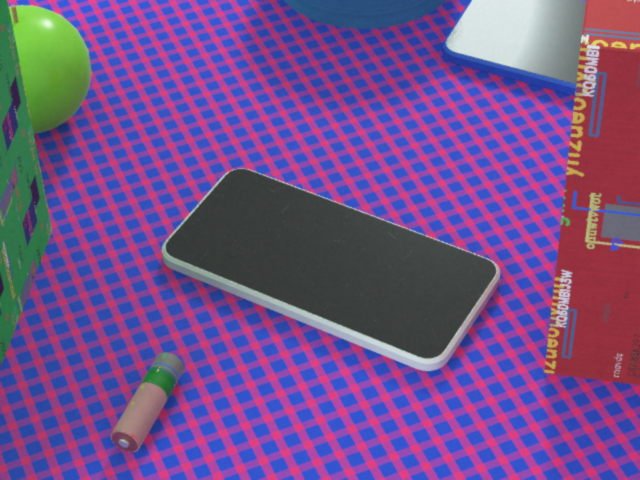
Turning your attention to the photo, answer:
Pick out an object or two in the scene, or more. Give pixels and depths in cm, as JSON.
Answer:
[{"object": "battery", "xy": [147, 402], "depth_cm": 75.2}]

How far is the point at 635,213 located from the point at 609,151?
1.40 inches

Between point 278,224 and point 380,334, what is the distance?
0.297ft

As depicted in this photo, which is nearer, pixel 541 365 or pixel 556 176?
pixel 541 365

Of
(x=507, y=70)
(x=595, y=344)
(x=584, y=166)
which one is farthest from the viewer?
(x=507, y=70)

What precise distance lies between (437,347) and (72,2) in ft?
1.148

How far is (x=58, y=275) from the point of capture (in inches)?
32.66

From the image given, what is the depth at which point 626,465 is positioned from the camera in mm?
738

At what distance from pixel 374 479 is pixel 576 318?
0.380 feet

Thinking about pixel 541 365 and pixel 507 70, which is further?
pixel 507 70

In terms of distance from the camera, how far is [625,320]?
74.1 cm

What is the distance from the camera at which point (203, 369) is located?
783 mm

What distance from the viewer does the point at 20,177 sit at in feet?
2.592

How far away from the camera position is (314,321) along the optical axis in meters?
0.796

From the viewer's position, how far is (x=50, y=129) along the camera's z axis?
0.896 m

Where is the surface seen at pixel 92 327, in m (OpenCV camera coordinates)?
(-0.110, 0.042, 0.804)

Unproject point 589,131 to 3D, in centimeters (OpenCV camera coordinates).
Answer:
(10.9, -4.4, 66.8)

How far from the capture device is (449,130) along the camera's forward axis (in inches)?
35.43
